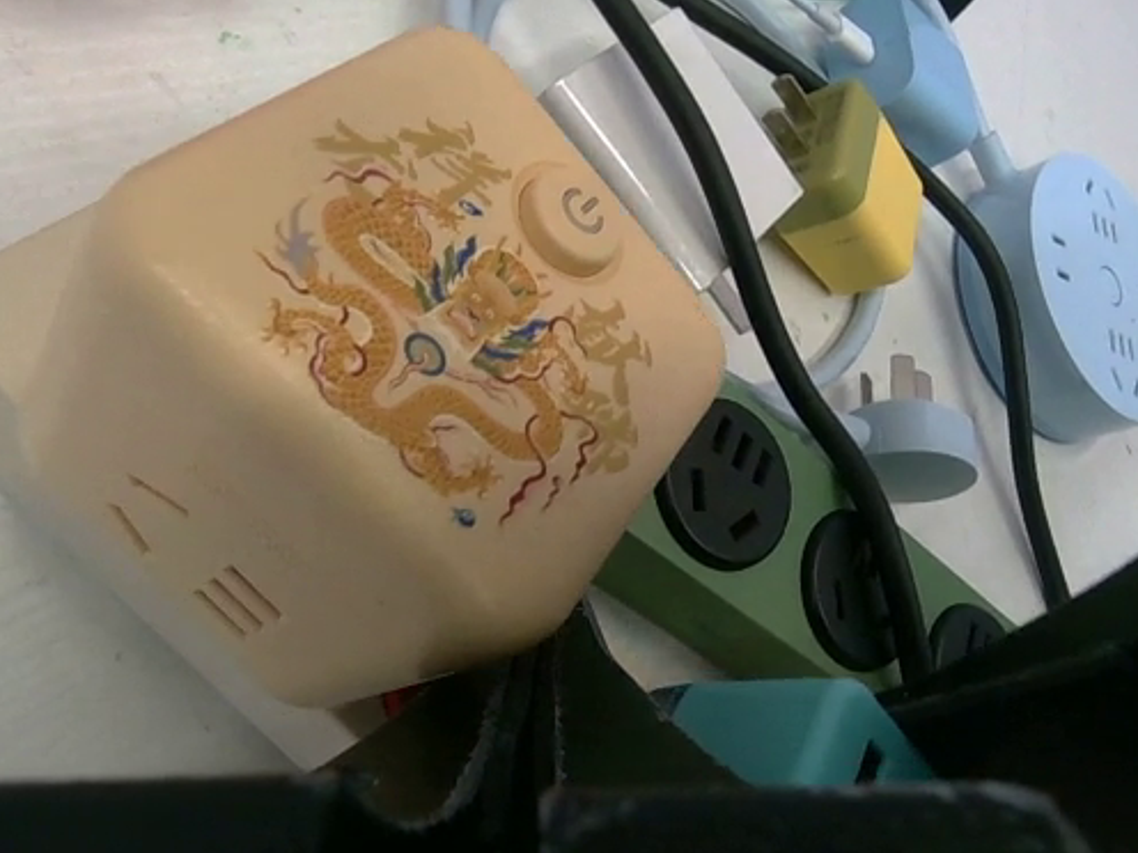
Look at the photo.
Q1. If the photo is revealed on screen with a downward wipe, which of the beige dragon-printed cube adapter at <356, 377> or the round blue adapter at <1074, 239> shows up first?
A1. The round blue adapter.

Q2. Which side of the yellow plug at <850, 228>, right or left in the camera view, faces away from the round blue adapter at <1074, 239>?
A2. Left.

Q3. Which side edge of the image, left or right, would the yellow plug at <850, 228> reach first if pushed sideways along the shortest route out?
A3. Right.

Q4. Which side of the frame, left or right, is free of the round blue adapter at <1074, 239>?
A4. Left.

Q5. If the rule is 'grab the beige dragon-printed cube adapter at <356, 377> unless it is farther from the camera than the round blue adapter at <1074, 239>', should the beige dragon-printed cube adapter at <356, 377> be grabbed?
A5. Yes.

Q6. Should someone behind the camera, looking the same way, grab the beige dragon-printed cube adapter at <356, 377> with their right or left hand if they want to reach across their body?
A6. Right.

